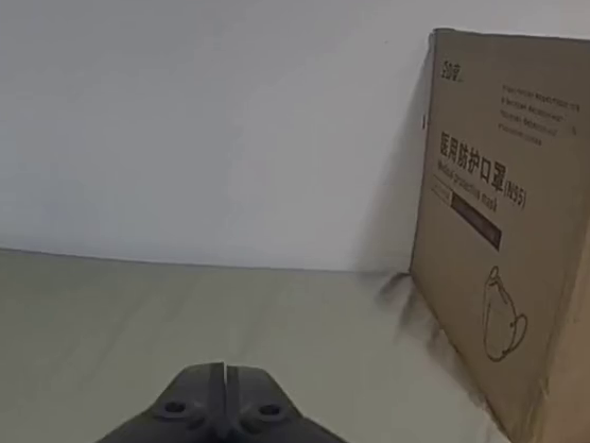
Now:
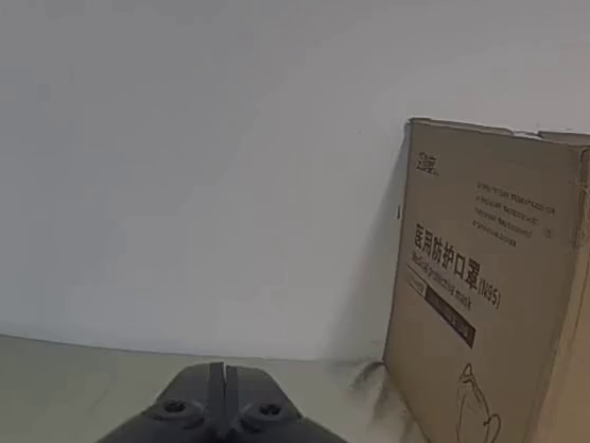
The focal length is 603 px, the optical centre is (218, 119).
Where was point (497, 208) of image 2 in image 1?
[522, 109]
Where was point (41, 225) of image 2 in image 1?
[71, 141]
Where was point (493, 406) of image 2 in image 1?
[520, 306]
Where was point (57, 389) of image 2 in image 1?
[90, 300]
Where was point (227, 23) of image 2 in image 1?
out of view
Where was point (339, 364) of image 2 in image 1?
[365, 275]
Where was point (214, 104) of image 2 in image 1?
[240, 16]
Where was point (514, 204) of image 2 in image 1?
[538, 103]
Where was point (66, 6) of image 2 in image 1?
out of view
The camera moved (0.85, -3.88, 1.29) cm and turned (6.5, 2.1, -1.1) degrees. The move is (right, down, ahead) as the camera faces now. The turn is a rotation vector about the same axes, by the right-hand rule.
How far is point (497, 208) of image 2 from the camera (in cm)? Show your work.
In image 1: (522, 109)
Lens distortion: too large to triangulate
Estimated depth ≈ 74.9 cm
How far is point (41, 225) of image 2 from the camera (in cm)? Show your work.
In image 1: (71, 141)
Lens distortion: too large to triangulate
Estimated depth ≈ 115.6 cm
